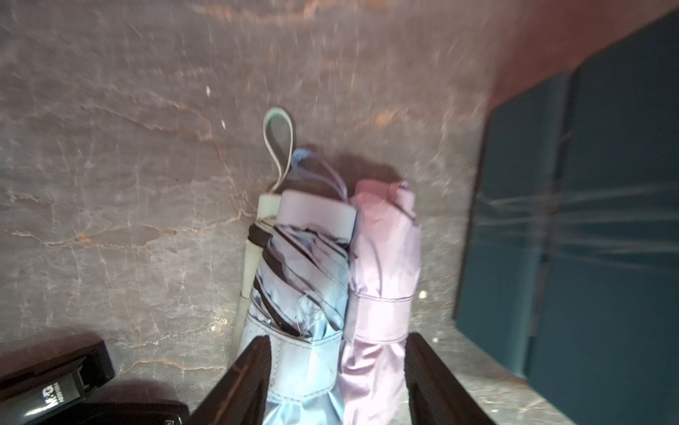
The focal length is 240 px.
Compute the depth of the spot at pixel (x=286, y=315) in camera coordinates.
about 13.9cm
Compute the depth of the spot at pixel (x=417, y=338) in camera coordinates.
about 8.8cm
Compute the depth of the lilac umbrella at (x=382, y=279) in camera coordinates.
about 16.4cm
